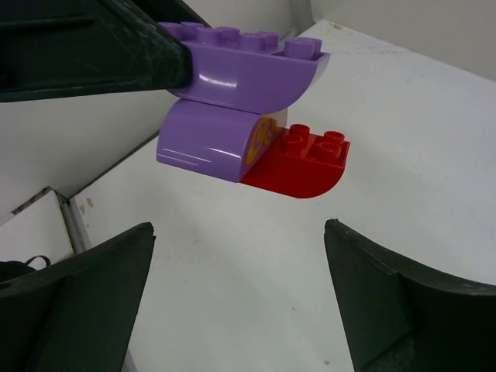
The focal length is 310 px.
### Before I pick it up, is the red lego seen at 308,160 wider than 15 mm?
yes

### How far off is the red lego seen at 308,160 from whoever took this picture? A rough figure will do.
~12 cm

